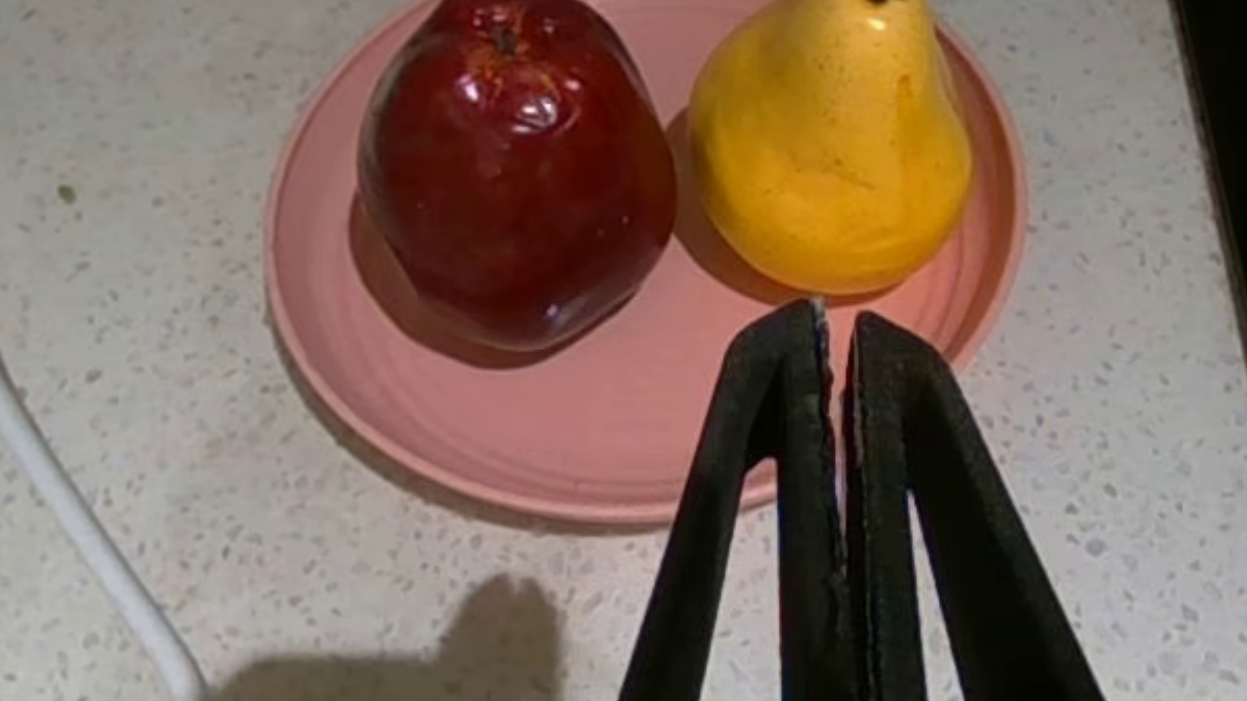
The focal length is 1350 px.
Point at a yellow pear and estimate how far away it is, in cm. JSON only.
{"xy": [828, 140], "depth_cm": 29.8}
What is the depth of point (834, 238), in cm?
31.5
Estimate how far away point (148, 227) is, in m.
0.38
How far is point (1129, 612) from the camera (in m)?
0.31
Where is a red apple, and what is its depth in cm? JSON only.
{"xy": [516, 163], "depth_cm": 28.3}
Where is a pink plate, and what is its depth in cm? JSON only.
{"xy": [520, 421], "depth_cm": 33.1}
